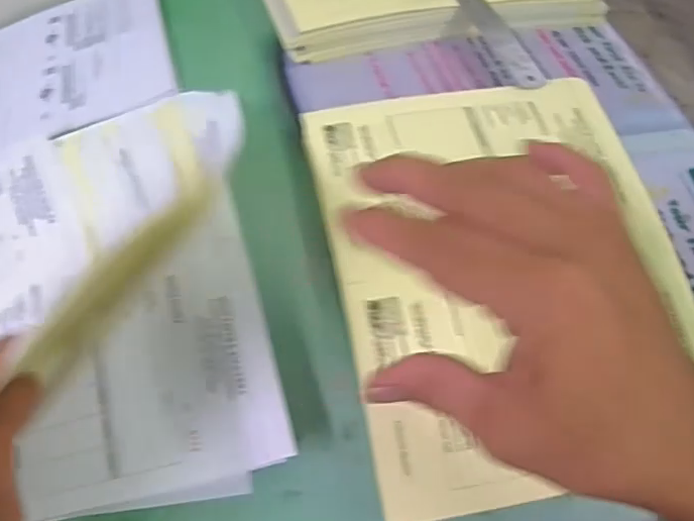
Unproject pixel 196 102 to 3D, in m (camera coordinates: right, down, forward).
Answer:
(-0.101, -0.113, 0.415)

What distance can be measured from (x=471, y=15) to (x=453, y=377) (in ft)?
1.226

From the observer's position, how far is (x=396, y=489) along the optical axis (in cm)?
29.6

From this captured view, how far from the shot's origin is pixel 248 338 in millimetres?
333

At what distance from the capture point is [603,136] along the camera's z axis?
40.7cm

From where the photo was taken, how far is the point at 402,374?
22.0 centimetres

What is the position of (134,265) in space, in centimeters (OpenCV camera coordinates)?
(-7.4, 0.0, 21.0)

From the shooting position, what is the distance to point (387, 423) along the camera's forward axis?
0.312m

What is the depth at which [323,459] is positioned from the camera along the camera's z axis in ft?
1.066

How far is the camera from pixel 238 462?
30.5 centimetres

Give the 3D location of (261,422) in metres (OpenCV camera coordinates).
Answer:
(-0.044, 0.083, 0.310)

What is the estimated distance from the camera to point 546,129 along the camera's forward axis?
0.419 m

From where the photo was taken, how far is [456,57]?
493mm

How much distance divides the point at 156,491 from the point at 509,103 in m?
0.349

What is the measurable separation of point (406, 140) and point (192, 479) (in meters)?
0.256
